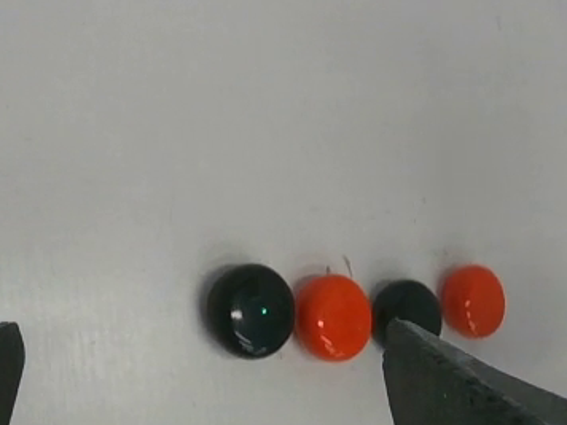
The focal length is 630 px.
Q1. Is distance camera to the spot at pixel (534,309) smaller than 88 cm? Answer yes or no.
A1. yes

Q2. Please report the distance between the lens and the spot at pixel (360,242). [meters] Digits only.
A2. 0.392

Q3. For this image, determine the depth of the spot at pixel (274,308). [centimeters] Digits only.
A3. 31.0

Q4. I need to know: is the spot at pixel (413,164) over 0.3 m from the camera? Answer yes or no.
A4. yes

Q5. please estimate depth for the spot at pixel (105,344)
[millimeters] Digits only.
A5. 278

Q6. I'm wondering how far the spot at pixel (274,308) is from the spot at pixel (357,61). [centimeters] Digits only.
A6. 18.6

